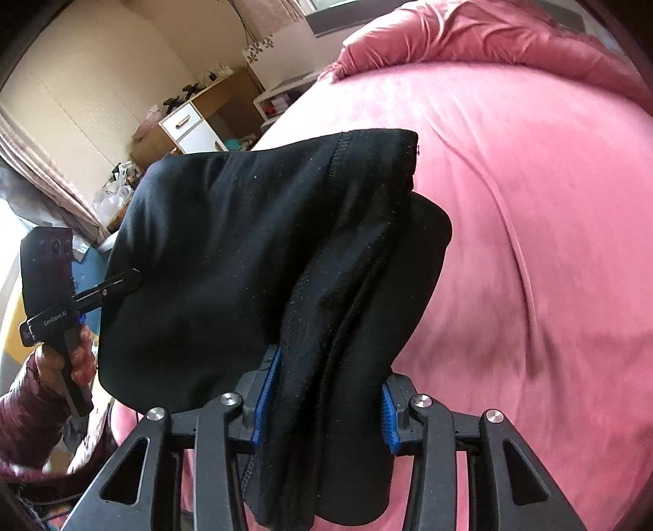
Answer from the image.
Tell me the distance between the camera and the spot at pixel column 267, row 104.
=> 139.9 centimetres
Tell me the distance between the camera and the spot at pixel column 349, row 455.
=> 7.7 centimetres
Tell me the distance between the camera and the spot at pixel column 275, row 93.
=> 128.8 centimetres
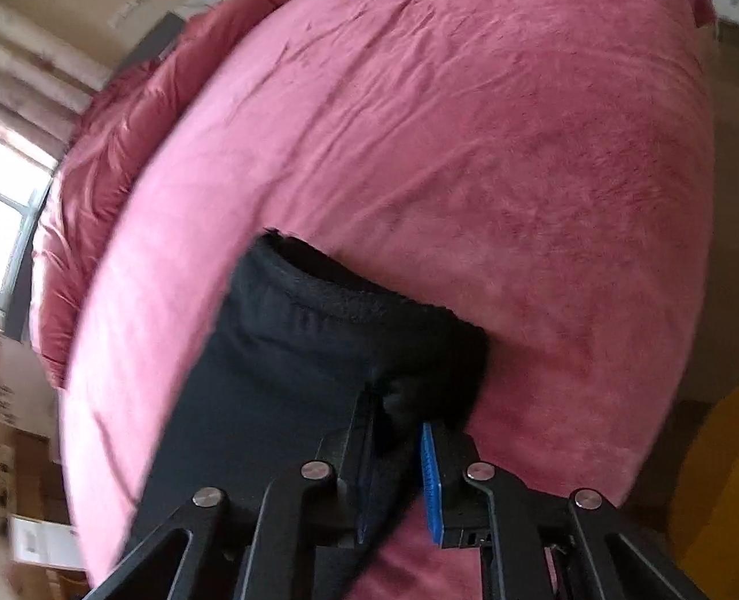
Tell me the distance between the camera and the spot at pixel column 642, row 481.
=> 7.8 centimetres
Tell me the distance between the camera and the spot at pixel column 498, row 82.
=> 17.3 centimetres
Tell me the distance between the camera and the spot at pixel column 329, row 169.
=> 23.1 centimetres
